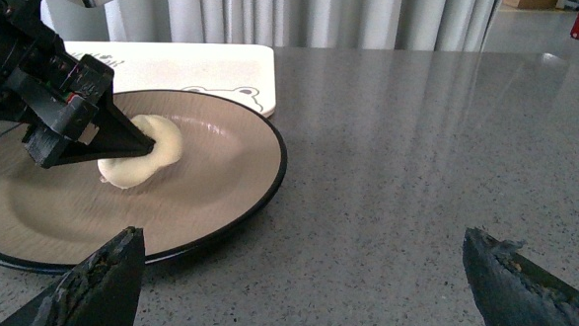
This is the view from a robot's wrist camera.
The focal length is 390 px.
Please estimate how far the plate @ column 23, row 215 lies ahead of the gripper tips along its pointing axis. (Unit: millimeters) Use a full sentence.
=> The approach depth from the fingertips to the plate @ column 23, row 215 is about 115 millimeters.
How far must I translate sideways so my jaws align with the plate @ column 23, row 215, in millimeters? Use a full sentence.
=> The lateral move that lines the hand up with the plate @ column 23, row 215 is 159 millimeters to the left.
